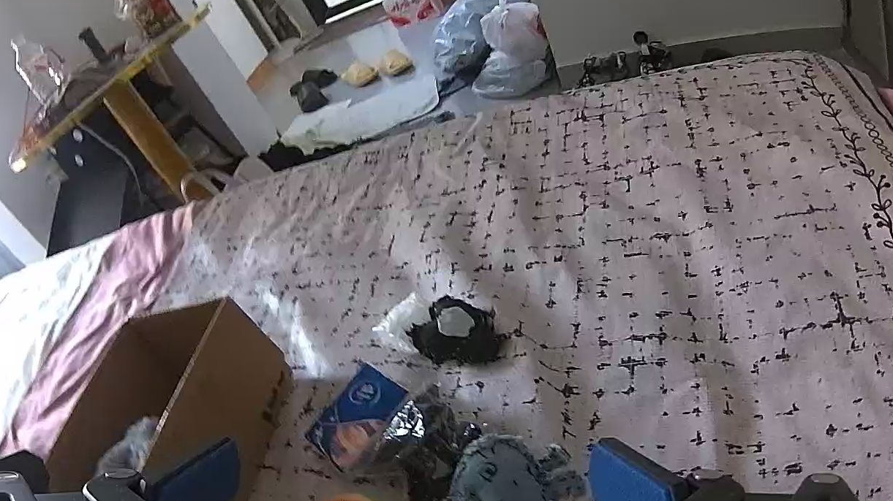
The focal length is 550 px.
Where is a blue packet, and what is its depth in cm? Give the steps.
Location: (358, 414)
Edges: (327, 458), (387, 377)
Span in the image = sqrt((387 - 327)**2 + (458 - 377)**2) = 101 px
Actual span ~ 7.0 cm
Distance = focal length * actual span / span in the image = 550 * 7.0 / 101 = 38.1 cm
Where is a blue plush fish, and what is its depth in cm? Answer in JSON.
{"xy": [507, 485], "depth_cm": 28.1}
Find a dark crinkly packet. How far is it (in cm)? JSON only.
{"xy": [432, 448], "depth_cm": 31.3}
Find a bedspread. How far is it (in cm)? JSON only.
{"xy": [690, 228], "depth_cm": 38.3}
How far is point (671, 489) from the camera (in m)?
0.085
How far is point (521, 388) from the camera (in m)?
0.349
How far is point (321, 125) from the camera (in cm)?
197.5
